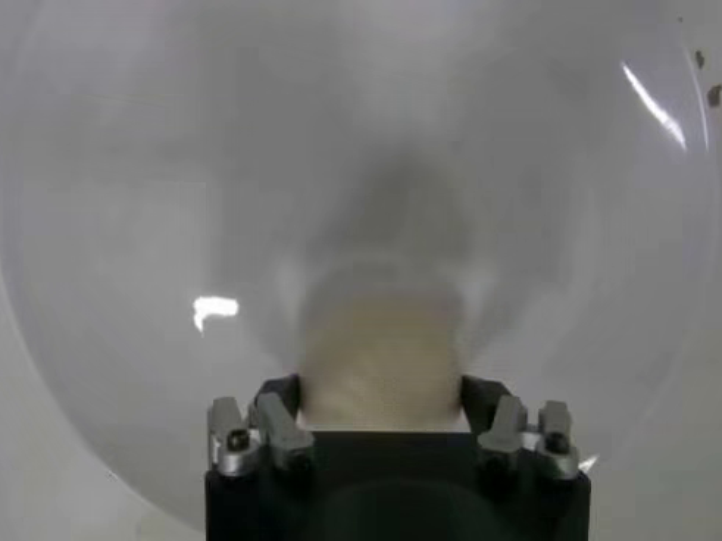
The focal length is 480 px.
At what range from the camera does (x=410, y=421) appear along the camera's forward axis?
0.702ft

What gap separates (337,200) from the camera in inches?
9.01

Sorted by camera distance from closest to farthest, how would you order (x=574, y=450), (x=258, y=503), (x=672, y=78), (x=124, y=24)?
(x=258, y=503) < (x=574, y=450) < (x=124, y=24) < (x=672, y=78)

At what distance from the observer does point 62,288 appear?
0.21 m

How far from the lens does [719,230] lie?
0.829ft

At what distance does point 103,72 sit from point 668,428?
334mm

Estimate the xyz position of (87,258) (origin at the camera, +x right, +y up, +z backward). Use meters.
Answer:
(-0.123, 0.006, -0.215)

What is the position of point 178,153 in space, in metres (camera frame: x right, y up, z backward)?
(-0.083, 0.053, -0.217)

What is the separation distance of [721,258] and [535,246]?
10.6cm

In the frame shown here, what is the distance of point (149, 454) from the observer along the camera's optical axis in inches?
8.98

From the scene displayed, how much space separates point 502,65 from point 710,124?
0.11m

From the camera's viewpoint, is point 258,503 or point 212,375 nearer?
point 258,503

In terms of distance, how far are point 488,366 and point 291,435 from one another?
0.13 meters

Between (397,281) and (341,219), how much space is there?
41 millimetres

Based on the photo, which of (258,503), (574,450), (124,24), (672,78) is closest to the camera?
(258,503)

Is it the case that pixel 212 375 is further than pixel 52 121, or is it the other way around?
pixel 212 375

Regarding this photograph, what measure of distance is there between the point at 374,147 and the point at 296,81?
0.05m

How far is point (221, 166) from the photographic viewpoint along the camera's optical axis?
0.22 meters

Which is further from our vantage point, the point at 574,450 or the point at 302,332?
the point at 302,332

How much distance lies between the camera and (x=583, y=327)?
0.25 m

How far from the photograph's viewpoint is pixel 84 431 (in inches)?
8.73

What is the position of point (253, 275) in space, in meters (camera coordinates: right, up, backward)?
(-0.051, -0.002, -0.229)

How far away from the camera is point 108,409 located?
223 millimetres
